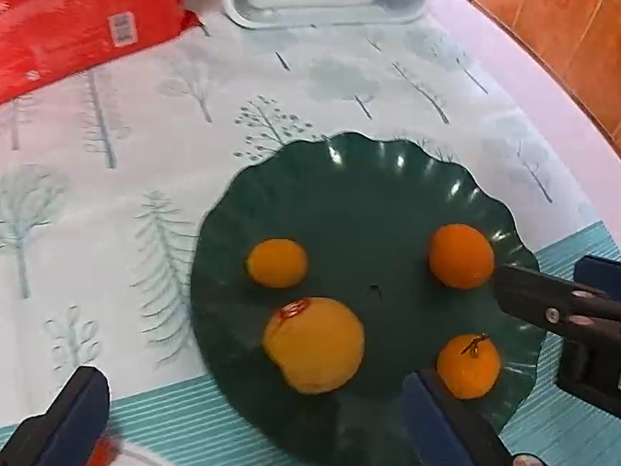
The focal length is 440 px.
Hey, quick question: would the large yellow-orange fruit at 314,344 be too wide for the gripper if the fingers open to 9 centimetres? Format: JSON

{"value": false}

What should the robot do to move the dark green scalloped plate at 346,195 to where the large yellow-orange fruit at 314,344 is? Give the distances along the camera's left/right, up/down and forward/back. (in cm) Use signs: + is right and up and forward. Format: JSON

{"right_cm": -3.7, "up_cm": -9.0, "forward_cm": -9.3}

